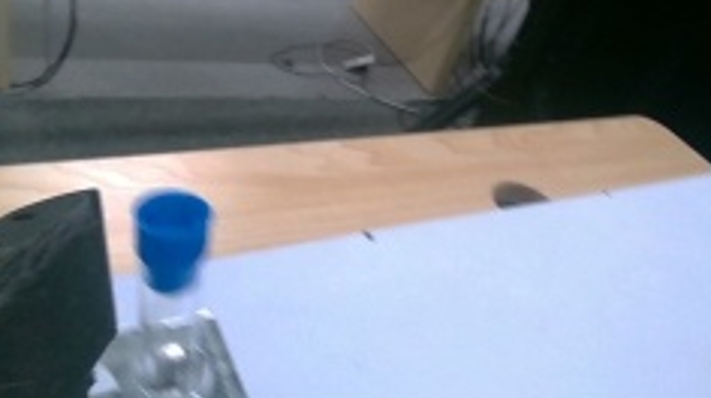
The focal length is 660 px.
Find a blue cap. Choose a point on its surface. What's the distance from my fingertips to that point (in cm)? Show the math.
Where the fingertips would meet: at (415, 213), depth ~ 11.2 cm
Blue cap: at (173, 212), depth ~ 14.3 cm
Forward = object depth - fingertip depth = 14.3 - 11.2 = 3.1 cm
Right of the fingertips ~ -5.0 cm
Down from the fingertips ~ 0.0 cm
Straight-line distance = sqrt(forward**2 + right**2 + down**2) = sqrt(3.1**2 + (-5.0)**2 + 0.0**2) = 5.9 cm
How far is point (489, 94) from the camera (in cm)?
156.8
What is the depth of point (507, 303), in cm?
33.7
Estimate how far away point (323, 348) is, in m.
0.280
